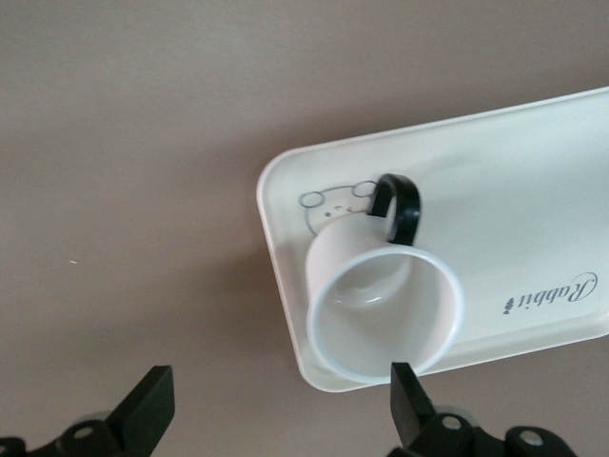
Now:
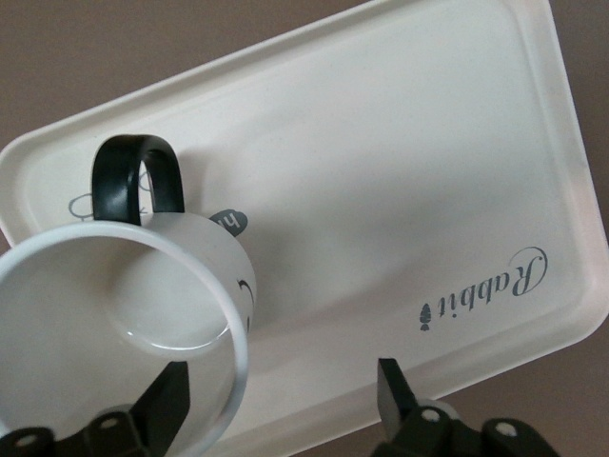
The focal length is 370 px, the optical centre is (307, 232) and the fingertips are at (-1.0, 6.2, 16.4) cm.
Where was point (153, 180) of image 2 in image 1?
[379, 197]
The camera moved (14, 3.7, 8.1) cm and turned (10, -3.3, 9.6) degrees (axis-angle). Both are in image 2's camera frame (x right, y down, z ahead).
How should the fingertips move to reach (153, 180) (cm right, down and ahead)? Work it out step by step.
Match in image 1: (379, 197)
Lens distortion: small
Corrected for the turn = (379, 197) rotated by (-10, 3.3, -9.6) degrees = (399, 248)
Shift in x = 399 - 153 = 246 px
Pixels from centre = 399 - 307 = 92 px
Depth = (focal length · move right - pixels from centre · move ahead) / shift = (370 · 14 - 92 · 8.1) / 246 = (5180 - 745.2) / 246 = 4434.8 / 246 = 18.0 cm
Right of the camera = (x - centre x) · depth / focal length = (153 - 307) · 18.0 / 370 = -7.5 cm
Down from the camera = (y - centre y) · depth / focal length = (180 - 232) · 18.0 / 370 = -2.5 cm
Offset = (right, down, depth) - fingertips = (-7.5, -2.5, 18.0) - (-1.0, 6.2, 16.4) = (-6.5, -8.7, 1.6) cm
Between the fingers? no
